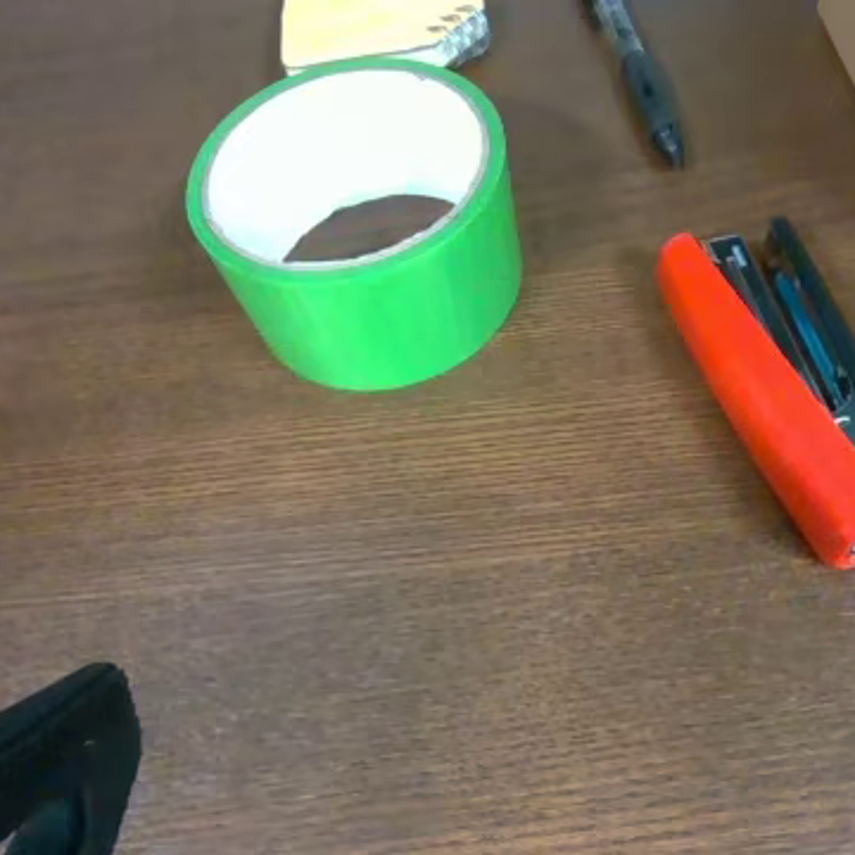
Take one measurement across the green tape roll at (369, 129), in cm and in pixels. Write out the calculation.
Actual span ≈ 9.7 cm
Edges: (330, 66), (375, 388)
Span in pixels = √((375 - 330)² + (388 - 66)²) = 325 px
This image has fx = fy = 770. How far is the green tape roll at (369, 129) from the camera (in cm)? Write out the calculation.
Depth = focal length × actual span / span in pixels = 770 × 9.7 / 325 = 23.0 cm
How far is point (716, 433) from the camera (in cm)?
21.5
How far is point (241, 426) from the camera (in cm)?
23.0
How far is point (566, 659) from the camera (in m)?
0.188
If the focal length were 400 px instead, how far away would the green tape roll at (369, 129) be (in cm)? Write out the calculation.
Depth = focal length × actual span / span in pixels = 400 × 9.7 / 325 = 11.9 cm
